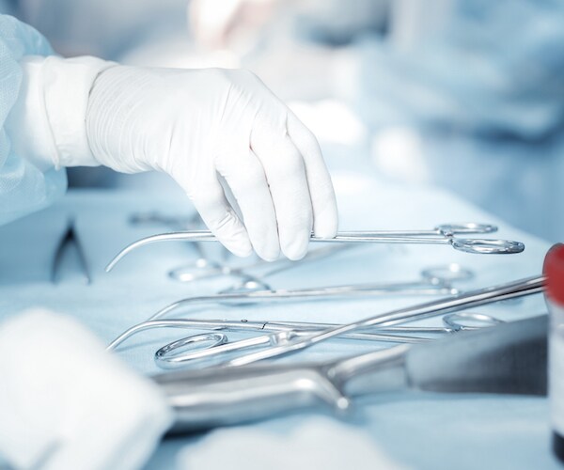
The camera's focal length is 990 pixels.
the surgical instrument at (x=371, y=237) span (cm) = 22.3
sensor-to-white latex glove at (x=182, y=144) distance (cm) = 54.2
